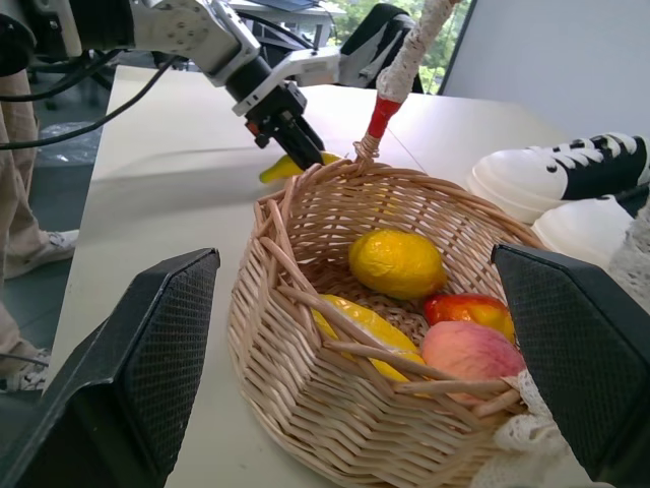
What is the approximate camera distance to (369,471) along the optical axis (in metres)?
0.197

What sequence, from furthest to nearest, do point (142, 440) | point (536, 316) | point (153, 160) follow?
point (153, 160), point (536, 316), point (142, 440)

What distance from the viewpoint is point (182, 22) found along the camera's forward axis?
31.8 centimetres

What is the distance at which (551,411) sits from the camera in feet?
0.260

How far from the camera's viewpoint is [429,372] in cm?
15.6

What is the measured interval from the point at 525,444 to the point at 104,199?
37.4 cm

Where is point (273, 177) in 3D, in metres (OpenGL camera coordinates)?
(-0.048, 0.069, -0.423)

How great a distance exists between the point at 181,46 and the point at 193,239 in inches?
6.36

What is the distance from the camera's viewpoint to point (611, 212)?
38.6cm

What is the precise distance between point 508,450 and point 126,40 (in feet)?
1.180

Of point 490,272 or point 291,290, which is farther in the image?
point 490,272

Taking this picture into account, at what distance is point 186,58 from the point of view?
362 millimetres

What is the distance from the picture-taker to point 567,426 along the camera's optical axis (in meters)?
0.074

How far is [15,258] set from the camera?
43.20 inches

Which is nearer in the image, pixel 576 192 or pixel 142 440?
pixel 142 440

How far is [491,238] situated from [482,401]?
0.522ft

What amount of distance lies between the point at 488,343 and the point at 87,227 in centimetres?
32.2

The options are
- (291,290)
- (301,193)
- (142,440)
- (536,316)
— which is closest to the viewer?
(142,440)

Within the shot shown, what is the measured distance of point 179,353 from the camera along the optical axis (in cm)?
7.3

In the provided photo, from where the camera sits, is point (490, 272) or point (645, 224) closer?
point (645, 224)

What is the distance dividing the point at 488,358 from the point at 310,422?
0.328 feet

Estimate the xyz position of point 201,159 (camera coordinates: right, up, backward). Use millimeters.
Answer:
(-132, 94, -448)

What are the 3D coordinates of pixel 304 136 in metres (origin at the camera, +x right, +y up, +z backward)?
(-0.015, 0.105, -0.394)
